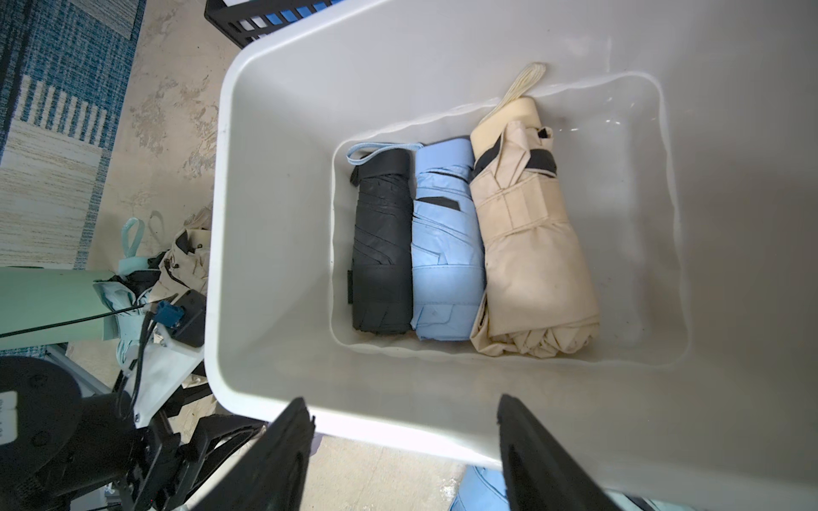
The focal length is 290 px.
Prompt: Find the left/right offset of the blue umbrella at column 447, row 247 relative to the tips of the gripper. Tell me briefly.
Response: It's 1.3 in to the right.

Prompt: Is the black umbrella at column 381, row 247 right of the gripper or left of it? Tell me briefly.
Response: Should be left.

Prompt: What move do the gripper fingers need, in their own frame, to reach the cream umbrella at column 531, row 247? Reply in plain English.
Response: Should be 3.3 in to the right, 0.2 in up and 4.5 in forward.

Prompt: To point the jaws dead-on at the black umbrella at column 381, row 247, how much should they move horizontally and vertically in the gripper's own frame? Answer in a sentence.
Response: The gripper should go 0.9 in to the left and 0.9 in down.

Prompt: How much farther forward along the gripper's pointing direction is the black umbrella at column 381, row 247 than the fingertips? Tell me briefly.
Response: About 6.7 in along the axis.

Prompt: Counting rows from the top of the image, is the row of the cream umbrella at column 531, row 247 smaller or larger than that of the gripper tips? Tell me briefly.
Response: The row number is smaller for the cream umbrella at column 531, row 247.

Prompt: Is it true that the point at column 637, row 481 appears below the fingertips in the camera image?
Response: Yes.

